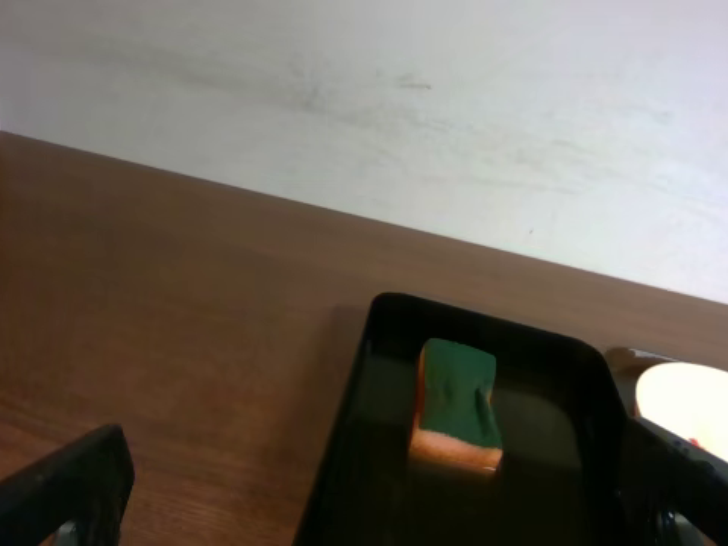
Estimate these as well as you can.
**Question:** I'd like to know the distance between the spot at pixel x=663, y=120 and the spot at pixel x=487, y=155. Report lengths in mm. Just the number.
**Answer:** 194

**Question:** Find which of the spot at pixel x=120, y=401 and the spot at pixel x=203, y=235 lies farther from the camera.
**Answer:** spot at pixel x=203, y=235

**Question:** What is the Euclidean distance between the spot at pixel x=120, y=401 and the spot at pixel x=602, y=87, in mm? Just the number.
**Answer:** 547

